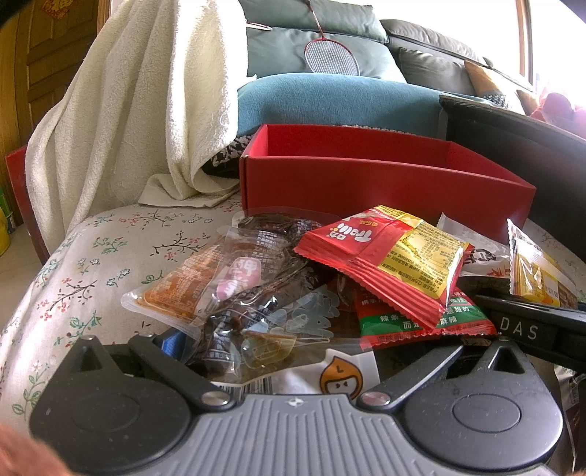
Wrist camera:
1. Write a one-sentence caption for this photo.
A robot gripper reaches toward a pile of snack packets beside an open box on a flowery tablecloth.
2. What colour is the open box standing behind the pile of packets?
Dark red
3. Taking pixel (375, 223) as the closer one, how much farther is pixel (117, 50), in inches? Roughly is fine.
3in
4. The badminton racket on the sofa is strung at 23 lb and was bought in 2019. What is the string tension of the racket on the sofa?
23 lb
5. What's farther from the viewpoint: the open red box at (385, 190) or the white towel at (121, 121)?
the white towel
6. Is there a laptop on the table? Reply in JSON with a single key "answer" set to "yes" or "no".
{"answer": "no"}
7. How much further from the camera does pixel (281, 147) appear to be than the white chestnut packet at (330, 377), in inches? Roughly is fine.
10in
